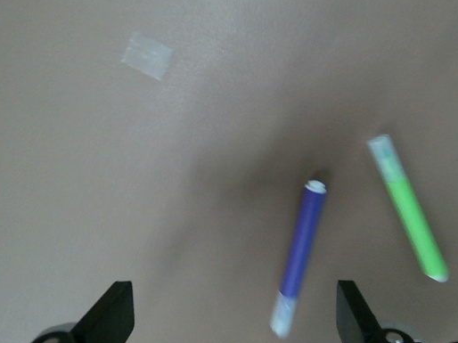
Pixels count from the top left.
- Which half of the photo should I crop off to remove the light green pen at (381, 147), right or left? Answer in JSON.
- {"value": "right"}
- Which way must the camera pan, left or right, for the light green pen at (381, 147) to arrive at the middle of the frame? Answer in JSON.
- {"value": "right"}
